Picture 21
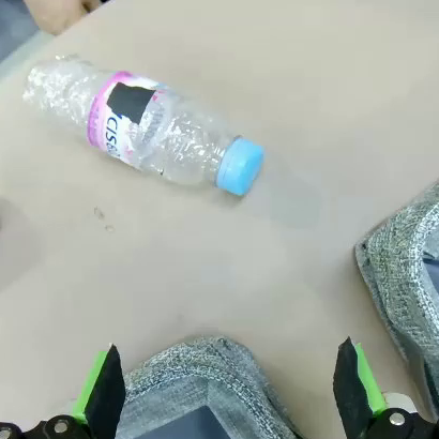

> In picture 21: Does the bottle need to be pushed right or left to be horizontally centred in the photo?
right
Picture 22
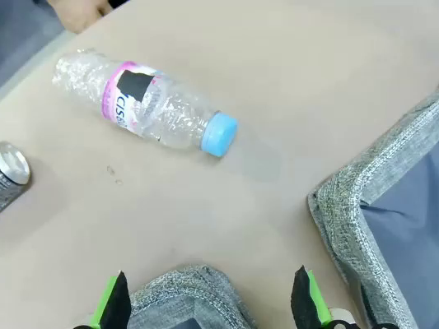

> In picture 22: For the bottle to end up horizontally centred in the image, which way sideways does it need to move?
right
